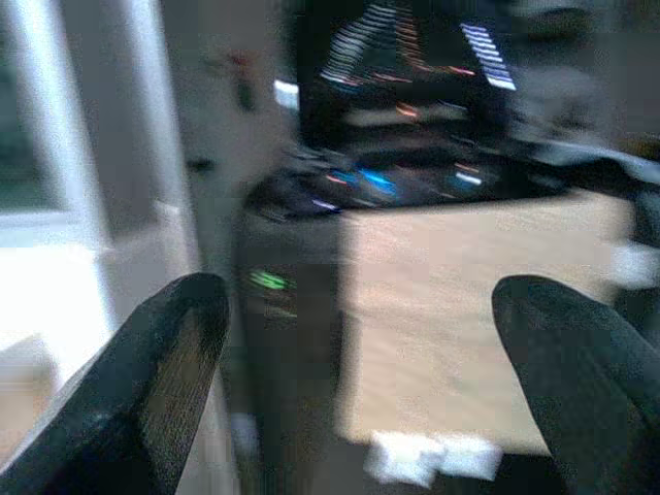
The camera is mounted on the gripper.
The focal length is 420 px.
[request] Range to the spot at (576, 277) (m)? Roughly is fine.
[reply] That's 0.44 metres.
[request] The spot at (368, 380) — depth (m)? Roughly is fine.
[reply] Close to 0.49 metres.
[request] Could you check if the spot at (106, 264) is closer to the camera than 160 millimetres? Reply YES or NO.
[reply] NO
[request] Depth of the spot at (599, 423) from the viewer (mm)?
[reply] Depth: 66 millimetres.
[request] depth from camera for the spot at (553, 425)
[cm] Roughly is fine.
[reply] The depth is 8 centimetres.
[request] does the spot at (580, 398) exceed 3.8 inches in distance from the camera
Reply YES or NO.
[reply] NO
